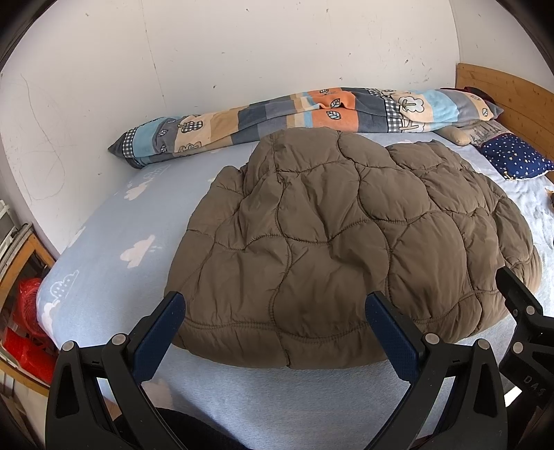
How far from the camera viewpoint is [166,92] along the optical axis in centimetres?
85.6

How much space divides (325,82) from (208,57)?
0.602 meters

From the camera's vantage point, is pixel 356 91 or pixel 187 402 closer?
pixel 187 402

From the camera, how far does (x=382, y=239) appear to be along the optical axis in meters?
0.169

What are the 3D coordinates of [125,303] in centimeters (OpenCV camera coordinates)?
(-25.3, 12.2, 28.2)

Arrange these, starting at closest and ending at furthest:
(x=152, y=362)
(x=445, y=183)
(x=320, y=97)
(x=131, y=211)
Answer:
1. (x=152, y=362)
2. (x=445, y=183)
3. (x=131, y=211)
4. (x=320, y=97)

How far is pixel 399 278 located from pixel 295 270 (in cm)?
8.6

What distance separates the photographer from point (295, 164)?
0.242 meters

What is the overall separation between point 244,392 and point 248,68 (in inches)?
45.89

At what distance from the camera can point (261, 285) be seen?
17.4cm

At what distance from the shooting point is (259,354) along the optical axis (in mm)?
150

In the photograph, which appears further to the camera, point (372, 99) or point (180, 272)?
point (372, 99)

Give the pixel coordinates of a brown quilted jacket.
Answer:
(346, 249)

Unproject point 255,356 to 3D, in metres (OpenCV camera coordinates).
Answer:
(-0.016, 0.100, 0.151)

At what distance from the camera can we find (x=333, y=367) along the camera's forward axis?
0.469ft

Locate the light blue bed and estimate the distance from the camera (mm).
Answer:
[114, 242], 424 mm

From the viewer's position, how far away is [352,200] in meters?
0.203

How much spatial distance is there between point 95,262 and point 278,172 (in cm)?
49.7

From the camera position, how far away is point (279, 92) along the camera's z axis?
0.907 meters

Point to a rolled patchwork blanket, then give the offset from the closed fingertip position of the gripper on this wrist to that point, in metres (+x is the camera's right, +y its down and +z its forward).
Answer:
[311, 111], offset (0.124, -0.445, 0.508)
